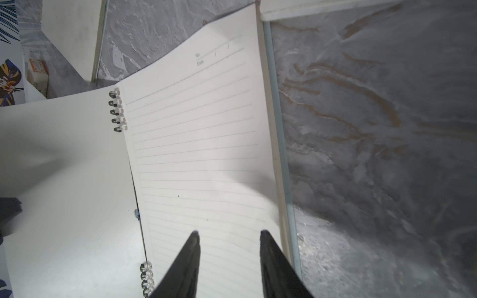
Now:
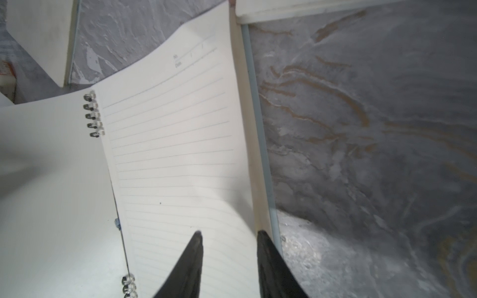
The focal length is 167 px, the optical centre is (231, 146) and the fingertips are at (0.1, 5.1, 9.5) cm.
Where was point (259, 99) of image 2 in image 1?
[279, 97]
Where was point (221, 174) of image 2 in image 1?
[242, 168]
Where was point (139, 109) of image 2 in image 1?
[160, 105]
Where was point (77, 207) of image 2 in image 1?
[100, 197]
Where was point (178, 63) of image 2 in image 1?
[200, 61]
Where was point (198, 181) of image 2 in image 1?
[217, 176]
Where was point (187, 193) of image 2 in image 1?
[205, 187]
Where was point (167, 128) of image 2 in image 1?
[188, 123]
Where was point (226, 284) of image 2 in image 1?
[249, 280]
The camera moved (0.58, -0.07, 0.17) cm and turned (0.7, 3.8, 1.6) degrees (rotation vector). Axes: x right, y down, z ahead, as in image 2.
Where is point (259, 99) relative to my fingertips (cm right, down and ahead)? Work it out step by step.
Same point in image 1: (279, 97)
Lens distortion: small
Without the rotation = (279, 97) rotated by (-0.7, -3.8, -1.6) degrees = (266, 99)
Parallax in x = 266 − 259 = 7 px, too small to triangulate
Depth ≈ 10.6 cm
Right of the camera ≈ 1.8 cm
Down from the camera ≈ -2.8 cm
Offset = (right, down, depth) − fingertips = (1.8, -2.8, 10.6) − (0.1, 5.1, 9.5) = (1.7, -7.9, 1.1) cm
Between the fingers? no
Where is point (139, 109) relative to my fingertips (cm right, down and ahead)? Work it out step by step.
Same point in image 1: (160, 105)
Lens distortion: small
Without the rotation = (160, 105) rotated by (-0.7, -3.8, -1.6) degrees = (146, 108)
Parallax in x = 146 − 139 = 7 px, too small to triangulate
Depth ≈ 15.3 cm
Right of the camera ≈ -8.4 cm
Down from the camera ≈ -3.1 cm
Offset = (right, down, depth) − fingertips = (-8.4, -3.1, 15.3) − (0.1, 5.1, 9.5) = (-8.5, -8.2, 5.8) cm
Between the fingers? no
